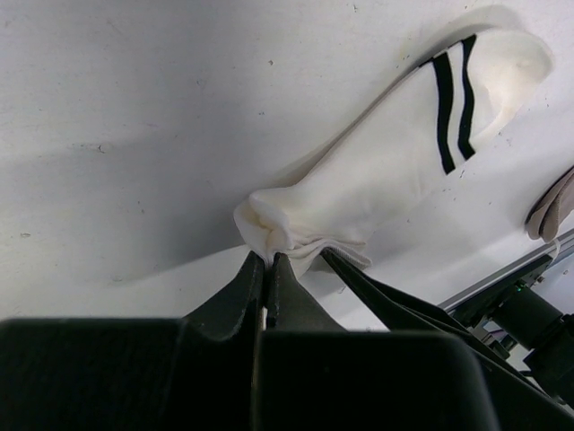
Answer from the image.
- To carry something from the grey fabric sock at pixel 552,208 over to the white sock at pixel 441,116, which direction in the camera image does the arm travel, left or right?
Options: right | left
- left
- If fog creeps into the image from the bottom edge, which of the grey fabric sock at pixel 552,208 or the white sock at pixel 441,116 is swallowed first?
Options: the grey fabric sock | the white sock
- the grey fabric sock
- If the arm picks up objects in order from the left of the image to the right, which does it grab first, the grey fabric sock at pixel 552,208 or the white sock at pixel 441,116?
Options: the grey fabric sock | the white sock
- the white sock
